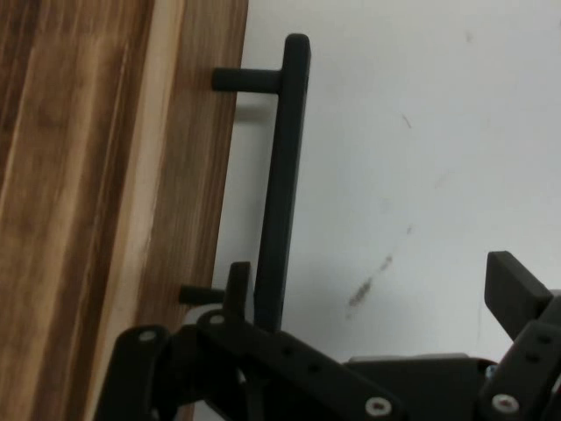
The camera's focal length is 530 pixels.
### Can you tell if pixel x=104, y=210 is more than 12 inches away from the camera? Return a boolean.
False

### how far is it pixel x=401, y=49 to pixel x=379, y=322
roughly 179 millimeters

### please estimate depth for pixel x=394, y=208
Roughly 333 millimeters.

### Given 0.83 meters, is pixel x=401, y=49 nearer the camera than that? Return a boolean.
True

